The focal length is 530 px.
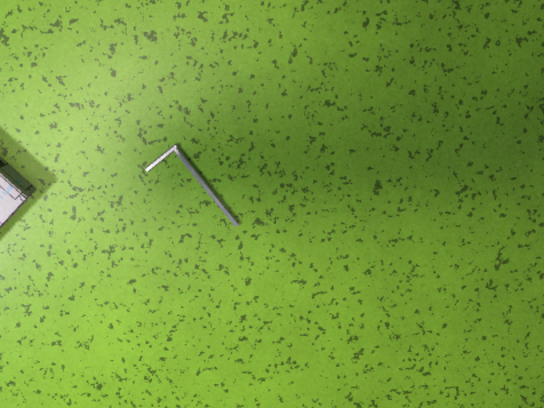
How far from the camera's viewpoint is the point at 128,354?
12.47 inches

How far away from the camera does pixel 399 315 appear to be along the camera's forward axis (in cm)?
33.4

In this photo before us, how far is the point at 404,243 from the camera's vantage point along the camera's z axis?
323 mm

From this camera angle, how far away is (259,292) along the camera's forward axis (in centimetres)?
31.8

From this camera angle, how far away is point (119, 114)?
0.281 metres

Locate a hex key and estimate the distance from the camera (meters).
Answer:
[196,176], 0.292 meters

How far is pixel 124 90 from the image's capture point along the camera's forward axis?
0.912 ft
